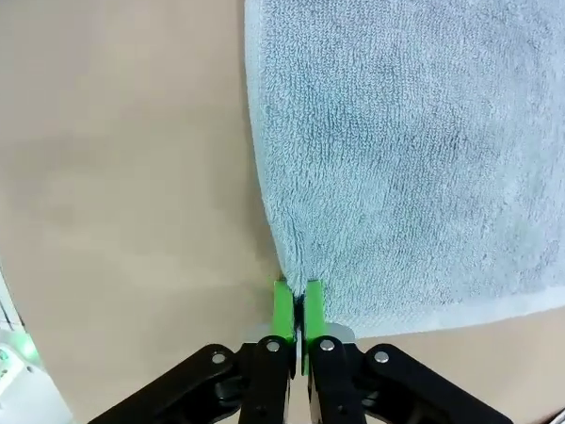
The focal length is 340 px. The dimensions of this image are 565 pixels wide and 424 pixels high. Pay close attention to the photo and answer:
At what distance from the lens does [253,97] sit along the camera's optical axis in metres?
0.128

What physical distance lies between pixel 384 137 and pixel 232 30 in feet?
0.244

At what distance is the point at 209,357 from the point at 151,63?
0.362ft

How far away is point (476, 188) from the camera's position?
0.470ft

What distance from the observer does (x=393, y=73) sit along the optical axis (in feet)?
0.409

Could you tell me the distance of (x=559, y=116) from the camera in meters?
0.130

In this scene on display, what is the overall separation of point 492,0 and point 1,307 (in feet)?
1.807

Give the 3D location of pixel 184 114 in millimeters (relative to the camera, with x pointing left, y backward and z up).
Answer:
(39, -129, 39)

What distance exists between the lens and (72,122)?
126 millimetres

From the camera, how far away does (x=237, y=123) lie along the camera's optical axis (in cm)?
13.2

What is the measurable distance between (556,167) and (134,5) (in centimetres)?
21.7

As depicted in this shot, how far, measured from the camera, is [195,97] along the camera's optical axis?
0.127 m

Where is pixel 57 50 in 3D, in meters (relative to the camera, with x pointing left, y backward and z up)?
(0.098, -0.114, 0.071)

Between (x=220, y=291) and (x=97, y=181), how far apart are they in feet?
0.253

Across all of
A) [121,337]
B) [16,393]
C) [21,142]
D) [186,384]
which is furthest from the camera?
[16,393]

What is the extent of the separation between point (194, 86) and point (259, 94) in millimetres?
26

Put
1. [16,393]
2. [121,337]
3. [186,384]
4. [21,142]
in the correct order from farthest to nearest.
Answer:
[16,393]
[121,337]
[21,142]
[186,384]

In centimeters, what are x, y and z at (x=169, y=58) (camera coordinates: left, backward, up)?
(4.4, -12.1, 6.0)

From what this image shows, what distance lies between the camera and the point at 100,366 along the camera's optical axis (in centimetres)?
17.7

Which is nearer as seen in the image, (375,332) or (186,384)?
(186,384)

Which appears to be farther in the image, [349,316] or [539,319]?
[539,319]

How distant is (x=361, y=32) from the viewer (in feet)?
0.390
